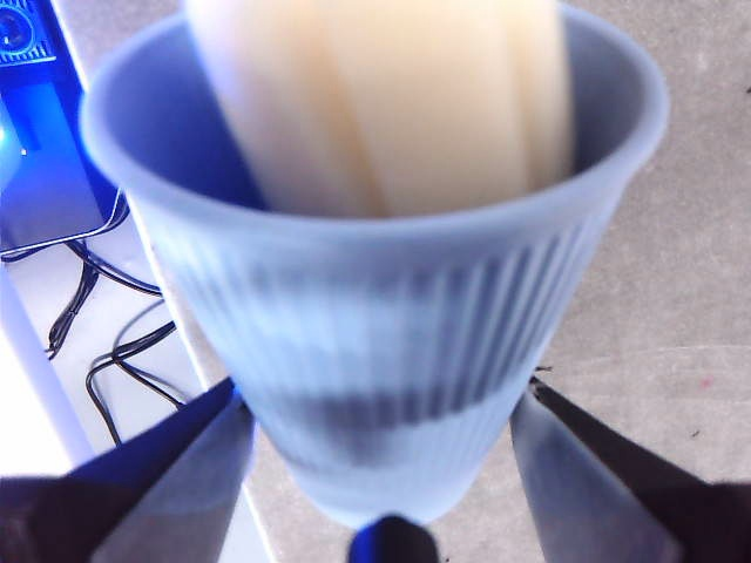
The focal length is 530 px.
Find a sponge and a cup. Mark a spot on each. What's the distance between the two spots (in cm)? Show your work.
Sponge: pixel (387, 95), depth ≈ 10.4 cm
Cup: pixel (376, 340), depth ≈ 7.5 cm
Gap in the image plane ≈ 4.5 cm
Depth gap = 10.4 − 7.5 = 2.9 cm
Distance = √(gap in the image plane² + depth gap²) = √(4.5² + 2.9²) = 5.4 cm
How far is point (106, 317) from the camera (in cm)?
92.1
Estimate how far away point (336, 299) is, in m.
0.068
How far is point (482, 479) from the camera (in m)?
0.272
